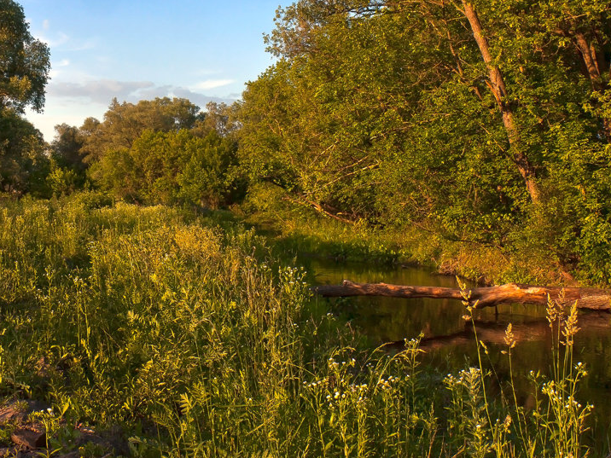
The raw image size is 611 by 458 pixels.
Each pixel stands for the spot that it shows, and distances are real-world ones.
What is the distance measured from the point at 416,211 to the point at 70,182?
76.7ft

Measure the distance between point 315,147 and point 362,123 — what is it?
527 centimetres

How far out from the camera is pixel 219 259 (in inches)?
344

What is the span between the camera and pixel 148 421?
14.1ft

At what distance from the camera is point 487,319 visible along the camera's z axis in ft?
37.1

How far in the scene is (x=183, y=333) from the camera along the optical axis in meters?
4.77

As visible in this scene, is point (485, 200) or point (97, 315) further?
point (485, 200)

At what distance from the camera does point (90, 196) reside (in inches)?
904

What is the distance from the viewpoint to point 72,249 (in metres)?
9.67

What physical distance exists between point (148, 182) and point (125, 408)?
34450 mm

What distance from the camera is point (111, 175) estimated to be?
123 feet

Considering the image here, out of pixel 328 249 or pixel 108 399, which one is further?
pixel 328 249

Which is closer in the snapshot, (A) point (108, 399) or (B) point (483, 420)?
(B) point (483, 420)

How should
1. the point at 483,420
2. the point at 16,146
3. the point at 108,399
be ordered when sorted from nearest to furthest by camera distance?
the point at 483,420 → the point at 108,399 → the point at 16,146

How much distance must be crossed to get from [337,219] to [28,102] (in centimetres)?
1696

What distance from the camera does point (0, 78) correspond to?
26.2m

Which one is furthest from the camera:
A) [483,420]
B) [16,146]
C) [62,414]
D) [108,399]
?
[16,146]

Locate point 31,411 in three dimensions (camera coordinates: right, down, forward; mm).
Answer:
(-2073, 1375, 4106)

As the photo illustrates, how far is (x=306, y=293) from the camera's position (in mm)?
8431

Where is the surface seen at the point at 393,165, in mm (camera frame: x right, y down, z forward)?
(2595, -1892, 16502)

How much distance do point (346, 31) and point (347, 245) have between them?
7.40 m

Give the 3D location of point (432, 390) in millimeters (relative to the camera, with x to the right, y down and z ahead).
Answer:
(1285, 1643, 5828)

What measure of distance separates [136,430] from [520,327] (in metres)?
8.42
